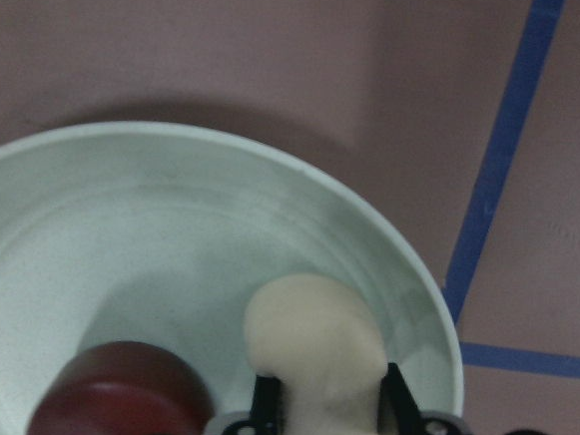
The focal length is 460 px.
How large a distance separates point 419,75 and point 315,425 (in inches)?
4.40

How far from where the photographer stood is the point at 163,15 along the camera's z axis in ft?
0.451

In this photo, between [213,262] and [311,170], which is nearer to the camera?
[311,170]

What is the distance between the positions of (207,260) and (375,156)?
0.220ft

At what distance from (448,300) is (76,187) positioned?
0.134m

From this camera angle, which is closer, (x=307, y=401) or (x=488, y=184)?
(x=307, y=401)

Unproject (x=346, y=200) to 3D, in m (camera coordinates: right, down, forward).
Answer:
(0.016, -0.005, 0.132)

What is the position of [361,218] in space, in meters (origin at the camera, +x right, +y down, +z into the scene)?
(0.021, 0.000, 0.136)

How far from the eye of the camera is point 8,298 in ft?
0.523

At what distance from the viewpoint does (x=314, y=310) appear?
0.458 ft

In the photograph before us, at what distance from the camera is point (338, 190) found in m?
0.130

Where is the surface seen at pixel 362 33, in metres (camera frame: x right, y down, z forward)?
(0.022, -0.056, 0.141)

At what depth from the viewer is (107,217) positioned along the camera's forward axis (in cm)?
15.1

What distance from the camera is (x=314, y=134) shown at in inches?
5.90

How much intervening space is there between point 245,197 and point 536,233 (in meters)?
0.104

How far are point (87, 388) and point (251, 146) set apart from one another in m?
0.096

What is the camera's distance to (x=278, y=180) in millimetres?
138

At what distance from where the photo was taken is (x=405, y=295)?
0.491 ft

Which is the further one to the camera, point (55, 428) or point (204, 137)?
point (55, 428)

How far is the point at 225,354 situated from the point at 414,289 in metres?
0.074

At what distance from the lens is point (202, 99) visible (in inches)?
5.72
